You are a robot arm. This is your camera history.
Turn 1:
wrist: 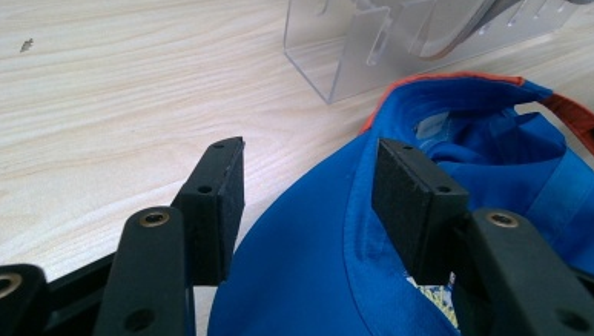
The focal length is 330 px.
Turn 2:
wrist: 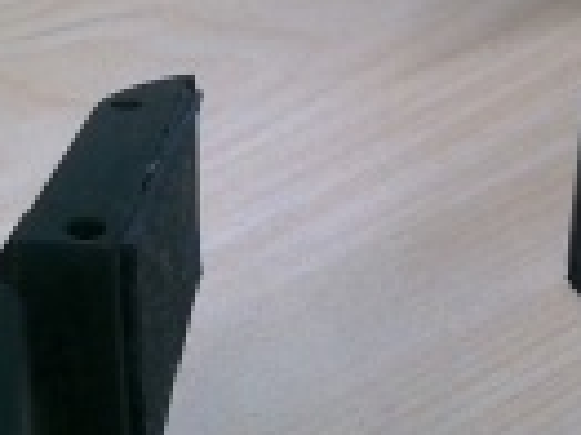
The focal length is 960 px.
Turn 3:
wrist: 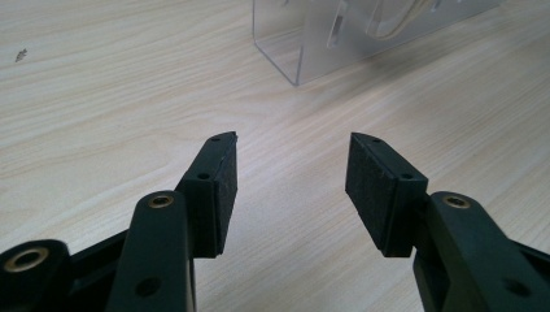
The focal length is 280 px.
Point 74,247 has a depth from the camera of 14.1 cm.
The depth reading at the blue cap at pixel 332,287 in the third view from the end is 13.1 cm.
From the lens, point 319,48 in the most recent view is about 20.2 cm away.
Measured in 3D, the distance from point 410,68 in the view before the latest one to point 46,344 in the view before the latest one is 14.1 cm.
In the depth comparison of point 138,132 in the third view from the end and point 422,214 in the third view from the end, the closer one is point 422,214 in the third view from the end.
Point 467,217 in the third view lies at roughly 6.5 cm from the camera.
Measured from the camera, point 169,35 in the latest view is 24.8 cm away.
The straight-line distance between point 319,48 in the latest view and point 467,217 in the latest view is 16.5 cm.
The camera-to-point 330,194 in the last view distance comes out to 17.1 cm.
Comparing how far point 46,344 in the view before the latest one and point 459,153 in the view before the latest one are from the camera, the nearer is point 46,344 in the view before the latest one.
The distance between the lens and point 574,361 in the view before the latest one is 17.3 cm.
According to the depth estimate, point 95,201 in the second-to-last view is 8.3 cm from the camera.
